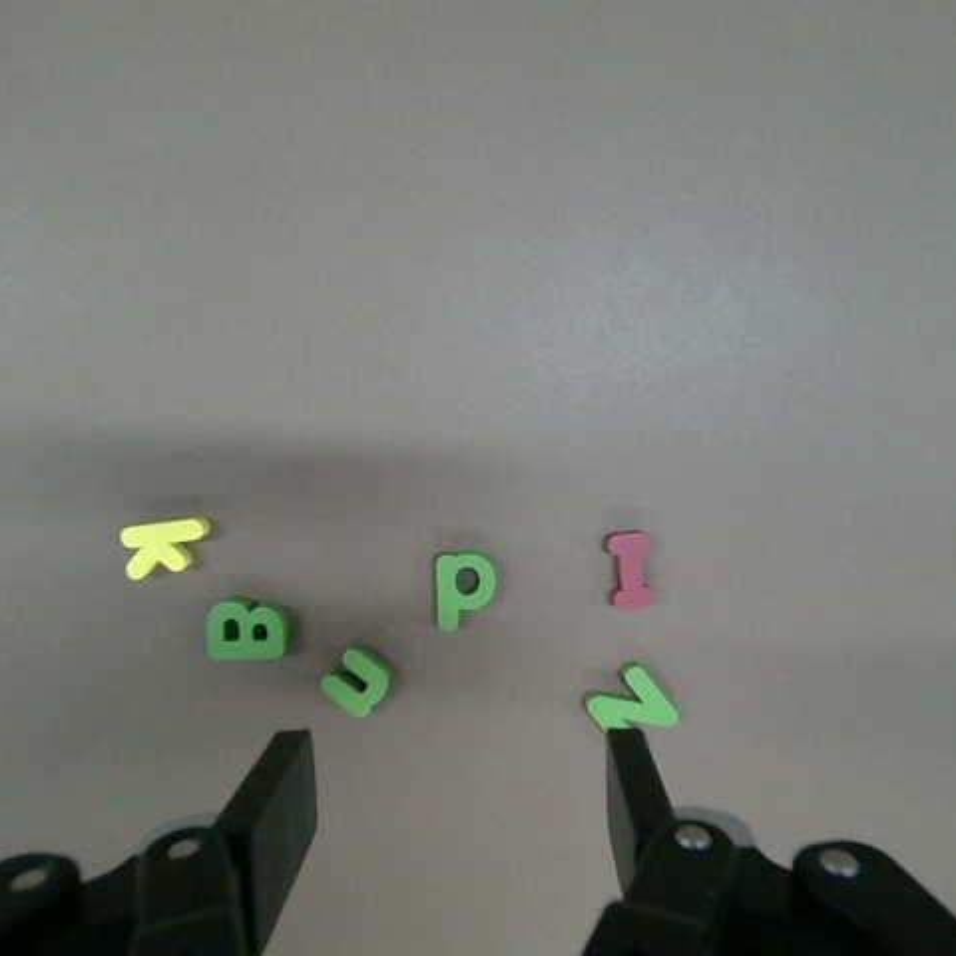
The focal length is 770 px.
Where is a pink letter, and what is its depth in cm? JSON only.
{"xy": [628, 546], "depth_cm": 31.7}
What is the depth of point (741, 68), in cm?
30.3
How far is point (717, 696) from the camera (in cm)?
33.4
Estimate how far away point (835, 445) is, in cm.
32.2
